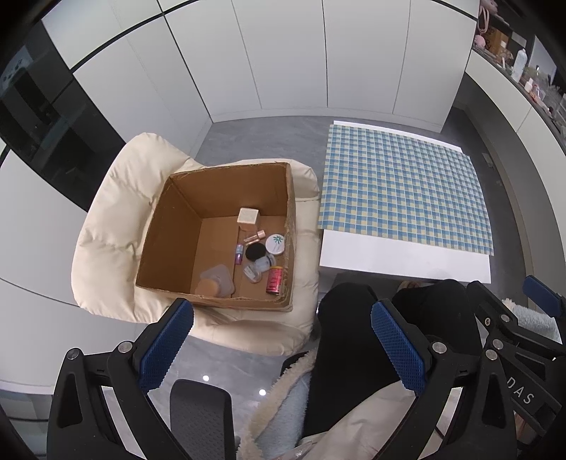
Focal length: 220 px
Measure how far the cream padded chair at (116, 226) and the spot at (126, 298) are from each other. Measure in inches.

6.9 in

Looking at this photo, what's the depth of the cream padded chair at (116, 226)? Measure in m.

0.426 m

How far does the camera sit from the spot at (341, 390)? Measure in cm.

30.6 cm

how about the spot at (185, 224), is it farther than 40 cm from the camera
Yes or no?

yes

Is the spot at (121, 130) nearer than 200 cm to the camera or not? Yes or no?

yes

